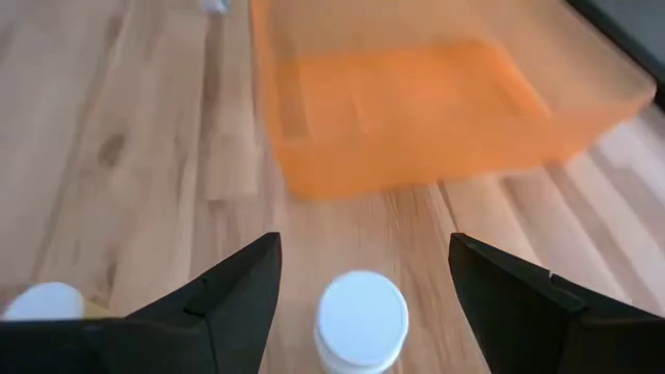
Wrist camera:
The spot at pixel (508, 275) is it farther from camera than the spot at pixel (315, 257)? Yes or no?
No.
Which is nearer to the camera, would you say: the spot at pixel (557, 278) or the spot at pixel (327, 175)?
spot at pixel (557, 278)
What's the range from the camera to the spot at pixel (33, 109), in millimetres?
281
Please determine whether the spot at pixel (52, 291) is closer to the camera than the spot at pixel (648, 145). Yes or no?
Yes.
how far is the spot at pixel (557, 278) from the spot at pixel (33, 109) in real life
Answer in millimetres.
377
